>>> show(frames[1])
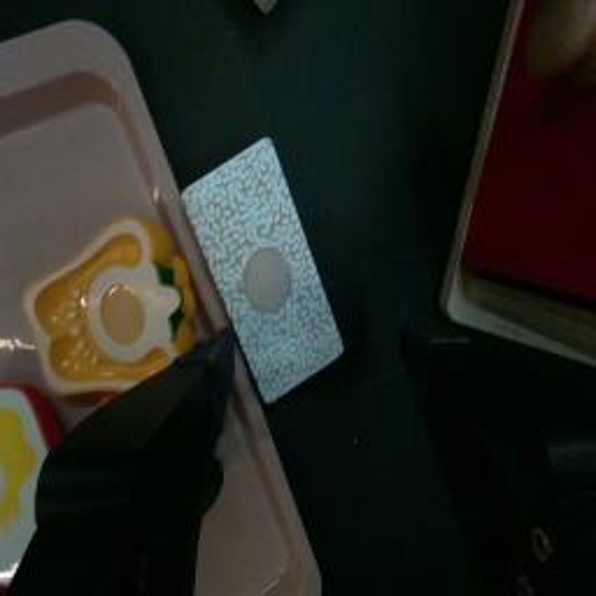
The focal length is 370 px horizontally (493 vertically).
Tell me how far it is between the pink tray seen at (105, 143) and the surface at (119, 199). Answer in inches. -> ~0.6 in
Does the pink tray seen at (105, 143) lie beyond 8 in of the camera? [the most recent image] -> No
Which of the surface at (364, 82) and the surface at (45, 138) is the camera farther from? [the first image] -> The surface at (364, 82)
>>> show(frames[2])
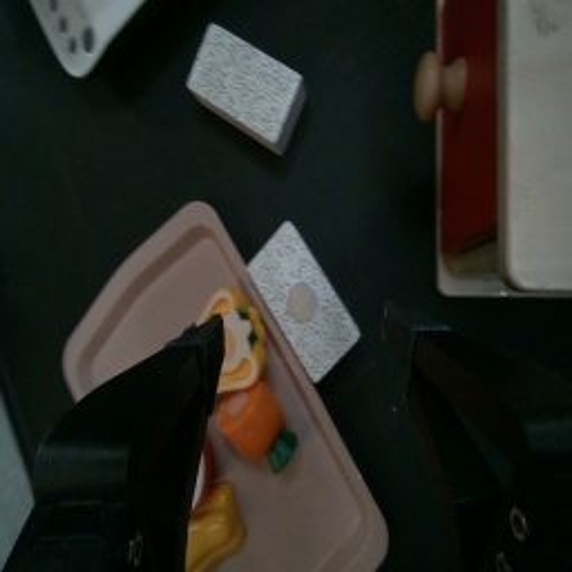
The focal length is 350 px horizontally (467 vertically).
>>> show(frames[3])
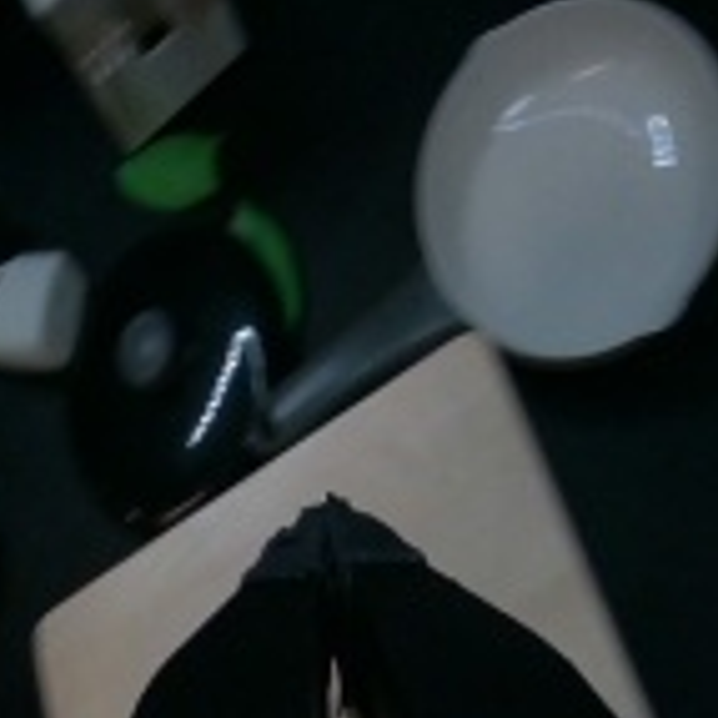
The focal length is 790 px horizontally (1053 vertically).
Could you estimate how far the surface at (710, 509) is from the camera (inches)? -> ~12.0 in
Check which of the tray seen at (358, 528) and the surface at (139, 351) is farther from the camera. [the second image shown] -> The surface at (139, 351)
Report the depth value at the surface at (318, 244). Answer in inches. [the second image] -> ~9.3 in
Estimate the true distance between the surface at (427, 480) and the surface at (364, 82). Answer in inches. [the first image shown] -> ~5.6 in
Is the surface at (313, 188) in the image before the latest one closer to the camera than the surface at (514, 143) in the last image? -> Yes
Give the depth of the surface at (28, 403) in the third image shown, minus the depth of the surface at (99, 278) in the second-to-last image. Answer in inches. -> 4.8 in
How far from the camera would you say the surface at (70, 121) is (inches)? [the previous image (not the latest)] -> ~11.4 in
